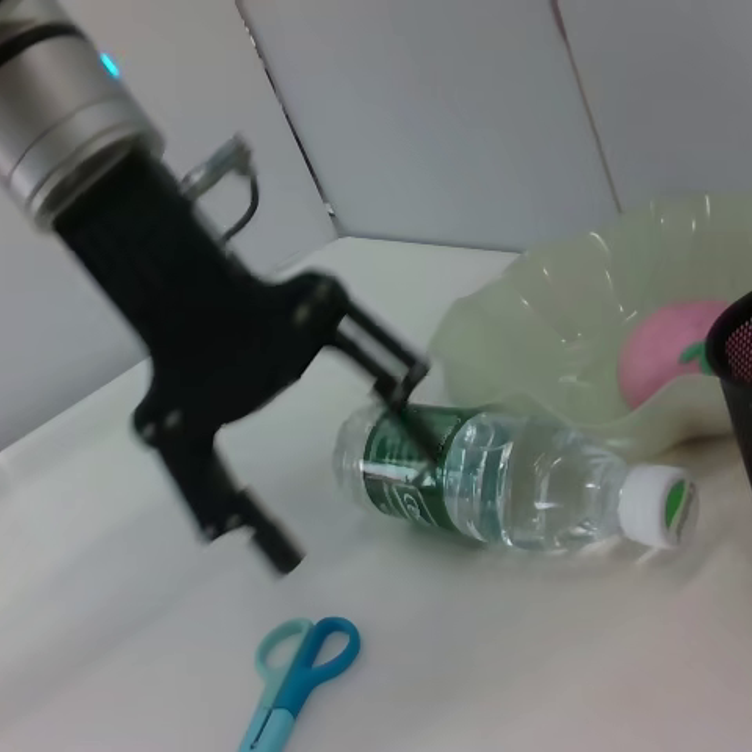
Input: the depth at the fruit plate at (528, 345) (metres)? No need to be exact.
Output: 0.55
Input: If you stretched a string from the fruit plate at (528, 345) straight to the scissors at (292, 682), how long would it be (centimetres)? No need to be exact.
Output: 25
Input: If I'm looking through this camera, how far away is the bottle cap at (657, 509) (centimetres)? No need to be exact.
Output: 37
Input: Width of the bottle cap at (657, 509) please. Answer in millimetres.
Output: 30
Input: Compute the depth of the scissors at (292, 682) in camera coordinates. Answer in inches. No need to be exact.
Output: 17
